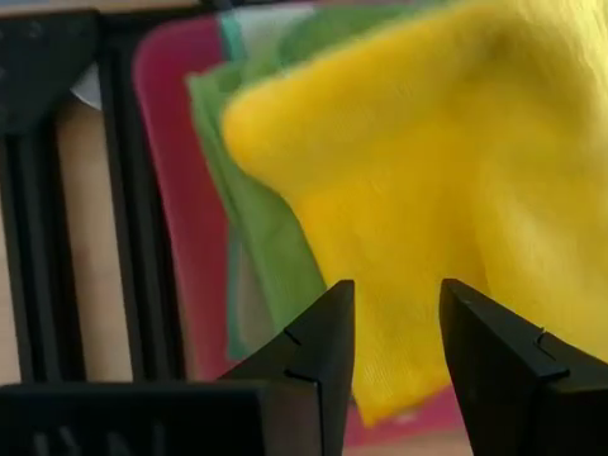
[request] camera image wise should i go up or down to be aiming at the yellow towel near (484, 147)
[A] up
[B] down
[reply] [A]
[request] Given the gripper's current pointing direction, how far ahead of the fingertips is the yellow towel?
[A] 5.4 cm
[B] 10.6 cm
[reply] [A]
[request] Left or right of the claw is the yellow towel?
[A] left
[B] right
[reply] [B]
